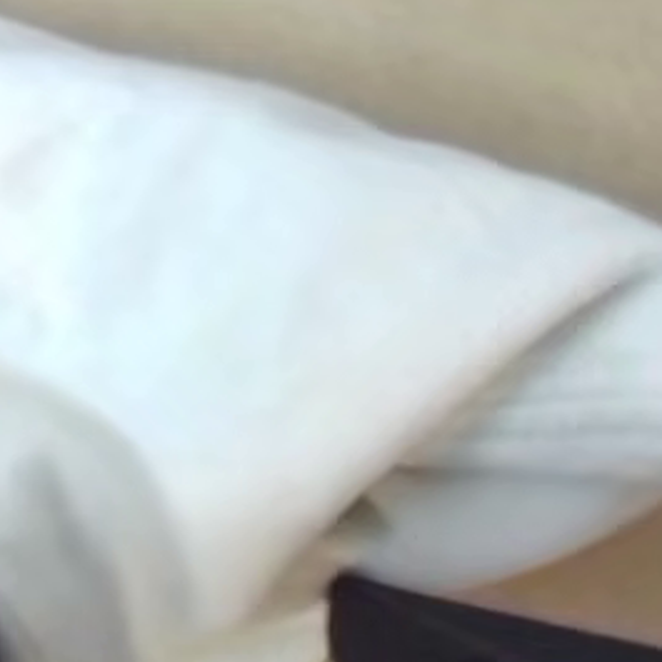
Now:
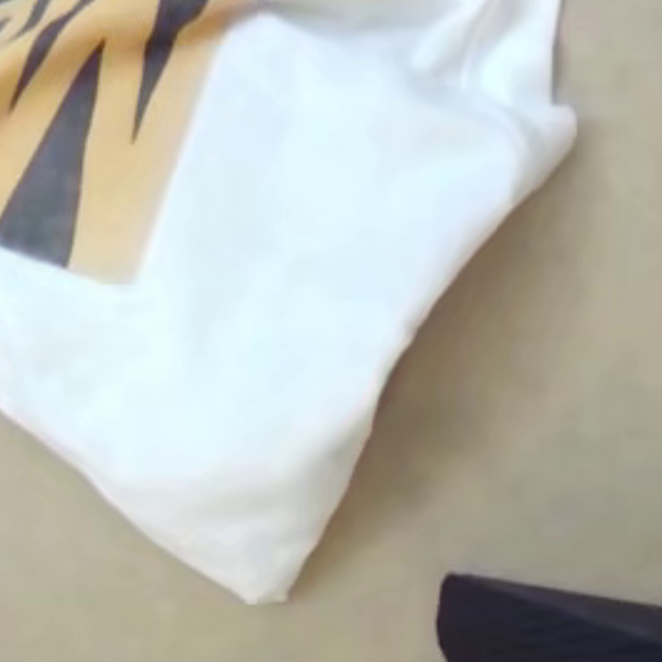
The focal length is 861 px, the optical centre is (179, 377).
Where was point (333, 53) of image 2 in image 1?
out of view
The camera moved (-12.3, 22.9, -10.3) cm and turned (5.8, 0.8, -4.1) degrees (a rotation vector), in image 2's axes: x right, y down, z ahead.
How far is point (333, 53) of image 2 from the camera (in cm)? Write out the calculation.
In image 1: out of view, so can't triangulate
Estimated depth ~ 22.6 cm
